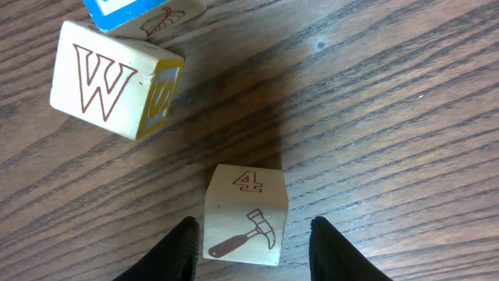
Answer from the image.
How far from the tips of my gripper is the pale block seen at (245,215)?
0.9 cm
